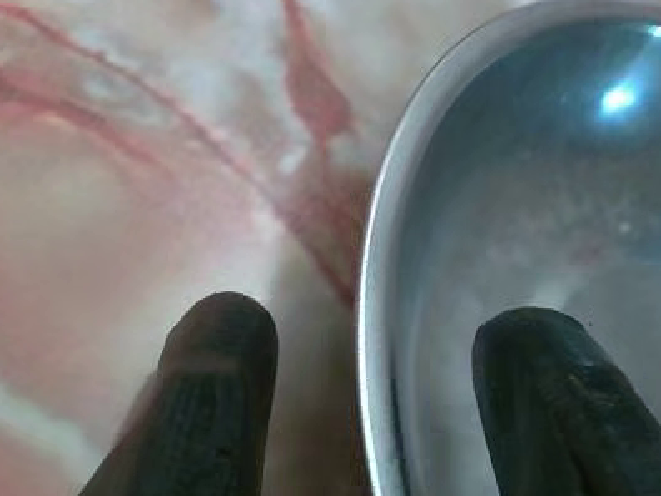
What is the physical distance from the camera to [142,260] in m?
0.124

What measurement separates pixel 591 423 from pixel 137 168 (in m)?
0.097

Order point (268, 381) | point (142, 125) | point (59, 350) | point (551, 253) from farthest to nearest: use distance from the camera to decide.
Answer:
point (551, 253), point (142, 125), point (59, 350), point (268, 381)

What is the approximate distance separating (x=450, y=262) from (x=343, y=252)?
25mm

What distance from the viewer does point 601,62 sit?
6.42 inches

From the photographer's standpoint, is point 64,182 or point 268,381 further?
point 64,182

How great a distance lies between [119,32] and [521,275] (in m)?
0.103

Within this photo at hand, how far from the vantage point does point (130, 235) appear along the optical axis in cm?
12.6

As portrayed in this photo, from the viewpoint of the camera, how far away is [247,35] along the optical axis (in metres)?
0.160

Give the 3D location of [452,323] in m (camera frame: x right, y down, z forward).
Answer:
(0.026, 0.016, 0.144)

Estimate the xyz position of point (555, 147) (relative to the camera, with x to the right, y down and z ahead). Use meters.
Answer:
(0.054, -0.024, 0.165)

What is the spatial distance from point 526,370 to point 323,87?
0.099 m

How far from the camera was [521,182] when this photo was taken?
6.34 inches

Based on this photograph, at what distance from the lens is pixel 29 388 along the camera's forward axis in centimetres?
10.6

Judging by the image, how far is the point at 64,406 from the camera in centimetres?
10.7

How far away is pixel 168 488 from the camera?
0.059 meters

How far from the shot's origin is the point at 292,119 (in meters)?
0.153

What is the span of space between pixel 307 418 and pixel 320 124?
6.8 centimetres

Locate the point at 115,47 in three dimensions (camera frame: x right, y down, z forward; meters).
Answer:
(-0.045, -0.042, 0.145)

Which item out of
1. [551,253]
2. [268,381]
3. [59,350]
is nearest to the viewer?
[268,381]

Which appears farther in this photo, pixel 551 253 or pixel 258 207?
pixel 551 253

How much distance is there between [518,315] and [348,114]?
8.1 centimetres

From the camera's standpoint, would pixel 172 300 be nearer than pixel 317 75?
Yes
